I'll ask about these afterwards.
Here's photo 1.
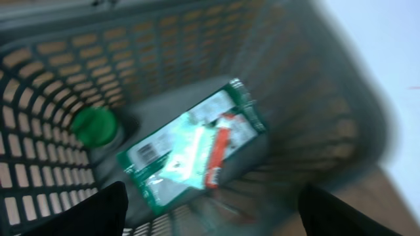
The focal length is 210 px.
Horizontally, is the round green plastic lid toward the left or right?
left

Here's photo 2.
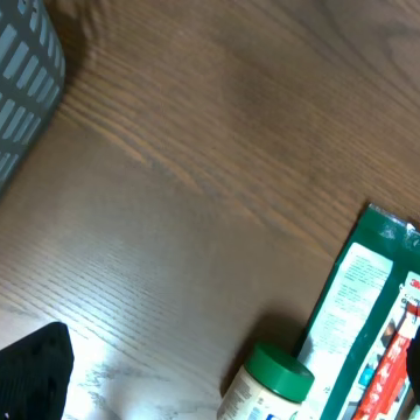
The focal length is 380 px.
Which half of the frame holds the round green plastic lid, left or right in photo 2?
right

